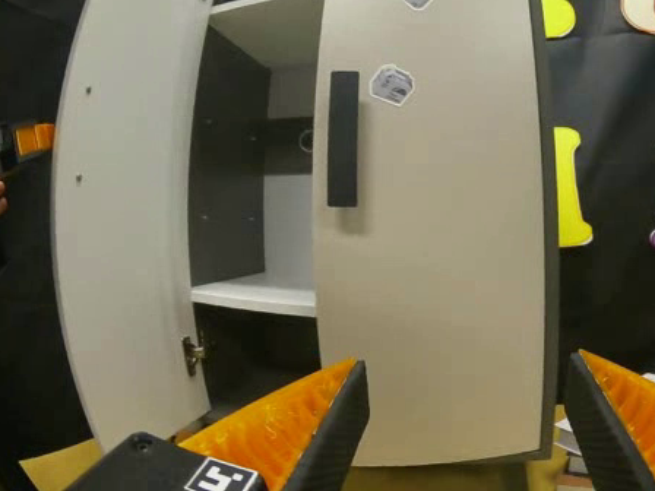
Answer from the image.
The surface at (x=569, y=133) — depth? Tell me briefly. The surface at (x=569, y=133) is at a depth of 84.7 cm.
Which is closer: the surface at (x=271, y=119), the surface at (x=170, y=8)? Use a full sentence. Of the surface at (x=271, y=119) and the surface at (x=170, y=8), nearest the camera position is the surface at (x=170, y=8).
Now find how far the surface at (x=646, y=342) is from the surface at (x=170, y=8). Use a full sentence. The estimated distance from the surface at (x=646, y=342) to the surface at (x=170, y=8) is 120.8 cm.
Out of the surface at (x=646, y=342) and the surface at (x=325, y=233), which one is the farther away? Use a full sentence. Of the surface at (x=646, y=342) and the surface at (x=325, y=233), the one sitting further away is the surface at (x=646, y=342).
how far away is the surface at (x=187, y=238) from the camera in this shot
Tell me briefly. The depth of the surface at (x=187, y=238) is 65.2 cm.
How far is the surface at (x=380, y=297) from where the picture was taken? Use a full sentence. The surface at (x=380, y=297) has a depth from the camera of 42.1 cm.
